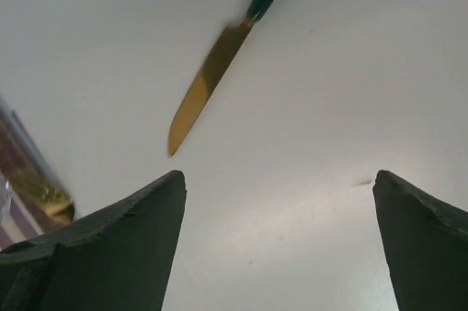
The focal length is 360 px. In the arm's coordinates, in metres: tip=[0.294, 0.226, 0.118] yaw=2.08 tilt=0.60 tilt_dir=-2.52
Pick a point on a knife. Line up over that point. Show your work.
Knife: at (228, 38)
Going straight down, the gripper lands at: (290, 114)
Offset right in the picture ≈ -0.042 m
Offset up in the picture ≈ 0.052 m
Picture right, in the arm's axes = (cos(yaw), sin(yaw)) = (cos(2.08), sin(2.08)) = (-0.487, 0.873)
Picture up, in the arm's axes = (-sin(yaw), cos(yaw)) = (-0.873, -0.487)
Move = offset right × picture right + offset up × picture up = -0.042 × (-0.487, 0.873) + 0.052 × (-0.873, -0.487) = (-0.025, -0.062) m
New position = tip + move = (0.294, 0.226) + (-0.025, -0.062) = (0.269, 0.164) m
Length of the move = √((-0.025)² + (-0.062)²) = 0.067 m
Lined up already (within 0.02 m)? 0.067 ≥ 0.02, so no
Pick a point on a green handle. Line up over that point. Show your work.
Green handle: at (258, 4)
Going straight down, the gripper lands at: (290, 114)
Offset right in the picture ≈ -0.021 m
Offset up in the picture ≈ 0.073 m
Picture right, in the arm's axes = (cos(yaw), sin(yaw)) = (cos(2.08), sin(2.08)) = (-0.487, 0.873)
Picture up, in the arm's axes = (-sin(yaw), cos(yaw)) = (-0.873, -0.487)
Move = offset right × picture right + offset up × picture up = -0.021 × (-0.487, 0.873) + 0.073 × (-0.873, -0.487) = (-0.054, -0.054) m
New position = tip + move = (0.294, 0.226) + (-0.054, -0.054) = (0.240, 0.172) m
Length of the move = √((-0.054)² + (-0.054)²) = 0.076 m
Lined up already (within 0.02 m)? 0.076 ≥ 0.02, so no
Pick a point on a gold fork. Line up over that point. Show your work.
Gold fork: at (28, 183)
Going straight down, the gripper lands at: (290, 114)
Offset right in the picture ≈ -0.210 m
Offset up in the picture ≈ -0.060 m
Picture right, in the arm's axes = (cos(yaw), sin(yaw)) = (cos(2.08), sin(2.08)) = (-0.487, 0.873)
Picture up, in the arm's axes = (-sin(yaw), cos(yaw)) = (-0.873, -0.487)
Move = offset right × picture right + offset up × picture up = -0.210 × (-0.487, 0.873) + (-0.060) × (-0.873, -0.487) = (0.155, -0.154) m
New position = tip + move = (0.294, 0.226) + (0.155, -0.154) = (0.449, 0.072) m
Length of the move = √(0.155² + (-0.154)²) = 0.218 m
Lined up already (within 0.02 m)? 0.218 ≥ 0.02, so no
